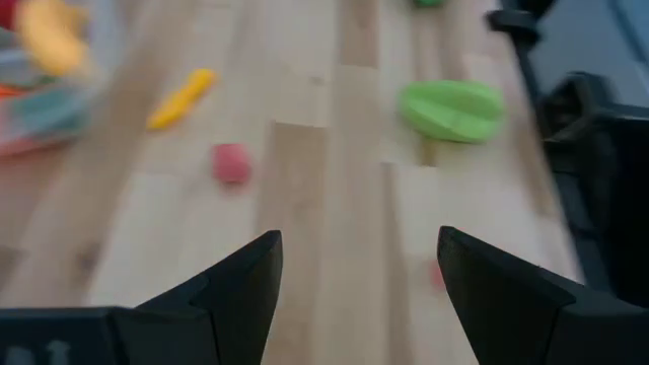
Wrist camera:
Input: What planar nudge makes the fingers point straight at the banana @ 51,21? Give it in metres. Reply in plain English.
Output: Needs 0.210 m left and 0.087 m up to point at the banana @ 51,21.
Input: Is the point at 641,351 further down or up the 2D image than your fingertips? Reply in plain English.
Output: The point at 641,351 is further down in the 2D image.
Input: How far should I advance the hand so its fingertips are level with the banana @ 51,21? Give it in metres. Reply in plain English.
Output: 0.164 m or so.
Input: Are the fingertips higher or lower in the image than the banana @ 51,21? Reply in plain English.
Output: In the image, the fingertips appear lower than the banana @ 51,21.
